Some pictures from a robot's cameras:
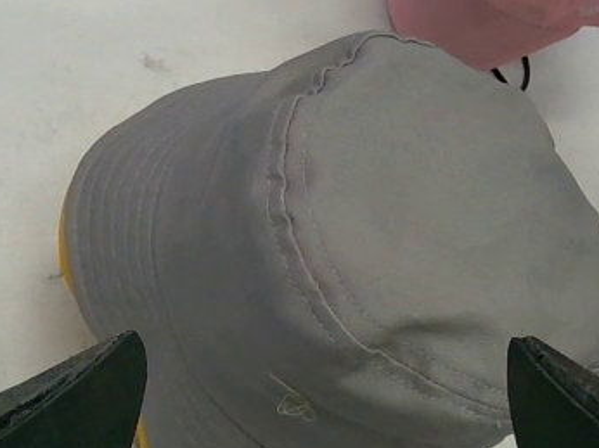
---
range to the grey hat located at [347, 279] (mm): 196
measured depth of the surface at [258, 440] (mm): 243
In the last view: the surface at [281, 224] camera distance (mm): 200
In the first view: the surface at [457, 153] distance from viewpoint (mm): 226
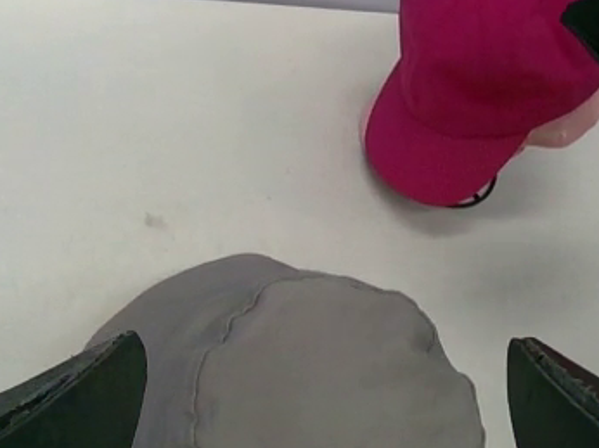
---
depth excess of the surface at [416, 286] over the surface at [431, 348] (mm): 298
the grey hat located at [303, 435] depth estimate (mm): 290
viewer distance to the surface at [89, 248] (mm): 552
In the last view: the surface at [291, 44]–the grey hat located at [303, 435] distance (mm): 537
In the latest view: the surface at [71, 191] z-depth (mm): 573
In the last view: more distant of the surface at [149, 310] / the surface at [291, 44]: surface at [291, 44]
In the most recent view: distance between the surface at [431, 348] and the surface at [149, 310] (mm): 160
